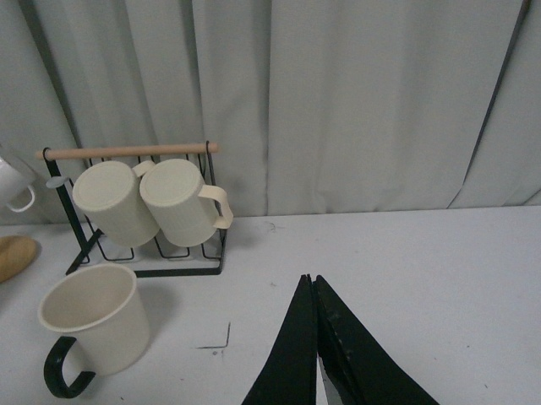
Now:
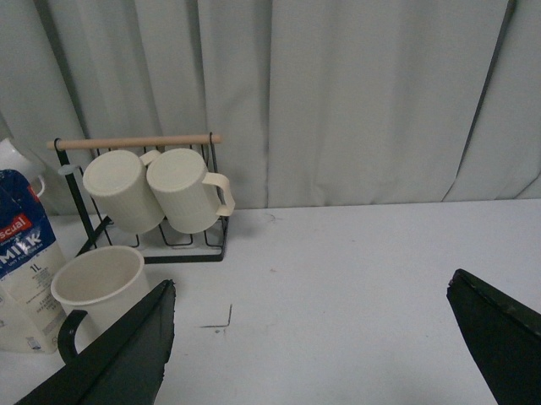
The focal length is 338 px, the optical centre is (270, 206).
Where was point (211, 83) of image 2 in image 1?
[208, 88]
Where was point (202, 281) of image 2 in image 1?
[199, 296]
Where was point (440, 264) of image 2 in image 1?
[448, 277]
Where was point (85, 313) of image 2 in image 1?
[74, 340]
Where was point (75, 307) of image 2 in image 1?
[63, 334]
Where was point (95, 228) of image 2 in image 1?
[88, 239]
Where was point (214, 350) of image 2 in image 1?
[211, 374]
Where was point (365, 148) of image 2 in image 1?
[369, 154]
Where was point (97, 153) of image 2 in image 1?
[89, 163]
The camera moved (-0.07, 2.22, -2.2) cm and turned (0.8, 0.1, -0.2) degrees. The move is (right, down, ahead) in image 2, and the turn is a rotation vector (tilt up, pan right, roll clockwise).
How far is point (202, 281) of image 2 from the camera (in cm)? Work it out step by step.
Same point in image 1: (199, 296)
Lens distortion: small
Without the rotation = (199, 296) rotated by (-0.8, -0.1, 0.2) degrees = (198, 301)
Parallax in y = 301 - 281 = 20 px
Pixels from centre = 301 - 206 = 95 px
Depth = (focal length * move down - pixels from centre * move ahead) / parallax = (338 * 2.22 - 95 * (-2.2)) / 20 = (750.36 - (-209)) / 20 = 959.36 / 20 = 48.0 cm
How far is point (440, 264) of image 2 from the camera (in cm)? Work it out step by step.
Same point in image 1: (448, 277)
Lens distortion: small
Without the rotation = (448, 277) rotated by (-0.8, -0.1, 0.2) degrees = (448, 282)
Parallax in y = 282 - 264 = 18 px
Pixels from centre = 282 - 206 = 76 px
Depth = (focal length * move down - pixels from centre * move ahead) / parallax = (338 * 2.22 - 76 * (-2.2)) / 18 = (750.36 - (-167.2)) / 18 = 917.56 / 18 = 51.0 cm
